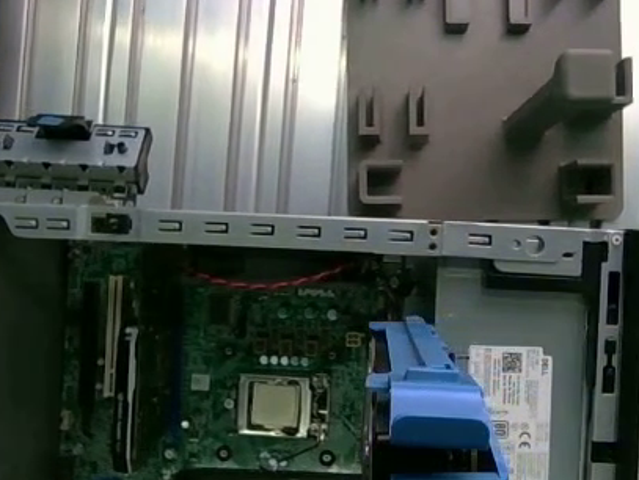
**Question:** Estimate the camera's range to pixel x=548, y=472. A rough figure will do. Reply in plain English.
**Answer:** Pixel x=548, y=472 sits 30 centimeters from the camera.

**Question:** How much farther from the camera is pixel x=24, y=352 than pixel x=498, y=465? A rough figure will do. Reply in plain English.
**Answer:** The depth of pixel x=24, y=352 exceeds that of pixel x=498, y=465 by 30 centimeters.

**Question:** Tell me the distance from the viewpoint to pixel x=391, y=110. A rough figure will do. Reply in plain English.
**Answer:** In camera coordinates, pixel x=391, y=110 has a depth of 46 centimeters.

